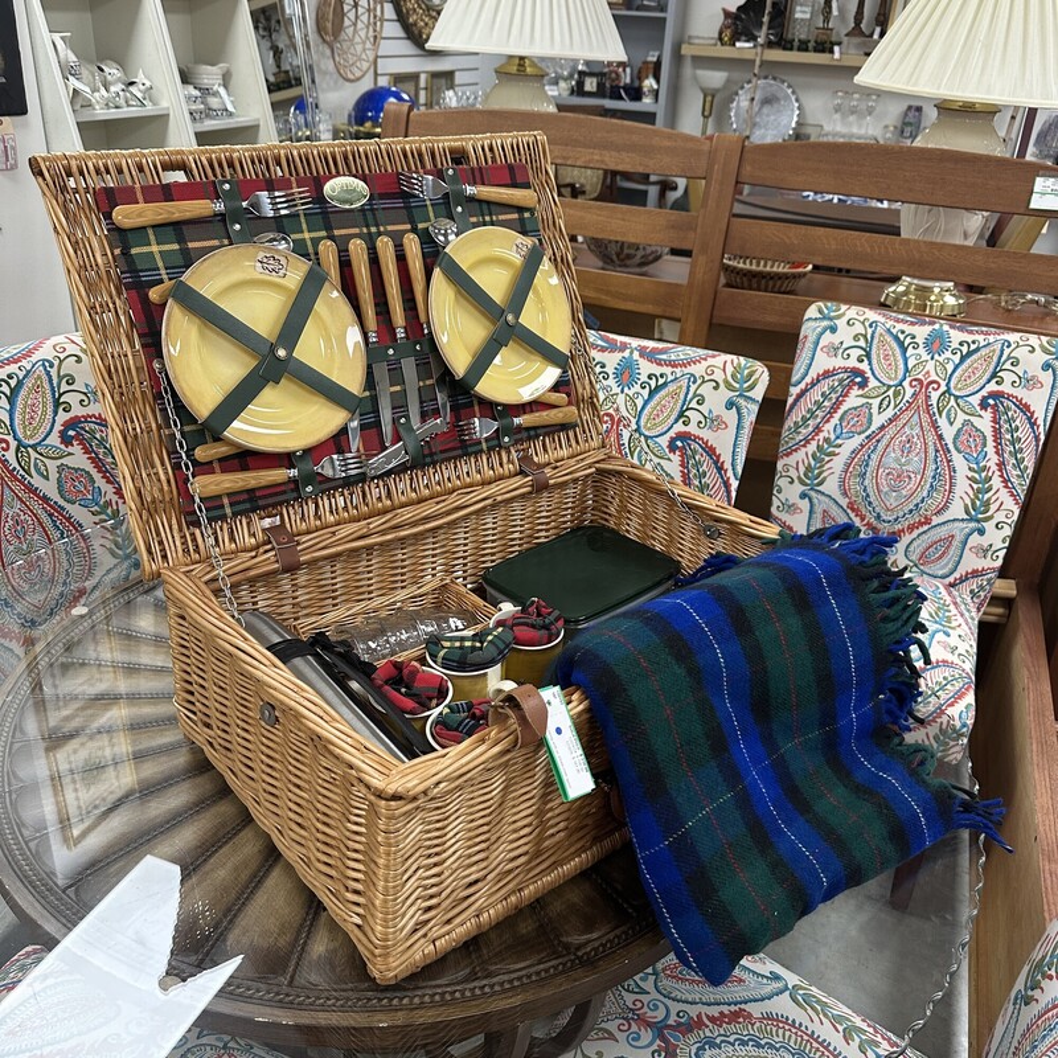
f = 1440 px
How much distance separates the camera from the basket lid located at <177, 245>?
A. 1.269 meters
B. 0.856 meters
A.
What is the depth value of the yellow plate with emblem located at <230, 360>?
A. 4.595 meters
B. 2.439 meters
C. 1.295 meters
C.
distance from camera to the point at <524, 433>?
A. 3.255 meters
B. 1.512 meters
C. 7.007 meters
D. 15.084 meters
B.
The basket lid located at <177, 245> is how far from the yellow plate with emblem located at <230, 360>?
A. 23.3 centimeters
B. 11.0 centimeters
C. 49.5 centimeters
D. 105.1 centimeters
B.
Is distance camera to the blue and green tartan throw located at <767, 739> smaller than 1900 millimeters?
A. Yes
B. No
A.
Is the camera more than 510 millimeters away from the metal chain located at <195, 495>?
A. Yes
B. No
A.
